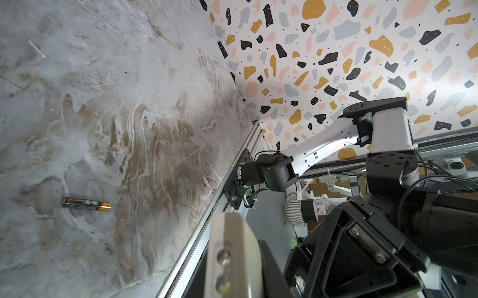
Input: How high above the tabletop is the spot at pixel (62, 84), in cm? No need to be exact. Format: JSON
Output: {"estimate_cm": 0}
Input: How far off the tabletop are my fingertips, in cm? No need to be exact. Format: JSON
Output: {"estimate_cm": 19}
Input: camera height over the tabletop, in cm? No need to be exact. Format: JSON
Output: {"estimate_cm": 25}
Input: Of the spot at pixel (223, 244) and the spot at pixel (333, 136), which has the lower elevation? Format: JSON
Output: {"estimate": "spot at pixel (223, 244)"}
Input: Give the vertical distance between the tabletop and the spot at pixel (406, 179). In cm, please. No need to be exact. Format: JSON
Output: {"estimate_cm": 32}
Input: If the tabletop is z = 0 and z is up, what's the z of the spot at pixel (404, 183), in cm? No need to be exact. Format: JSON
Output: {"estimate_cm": 32}
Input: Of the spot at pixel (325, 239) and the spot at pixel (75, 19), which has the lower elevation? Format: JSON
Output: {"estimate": "spot at pixel (75, 19)"}
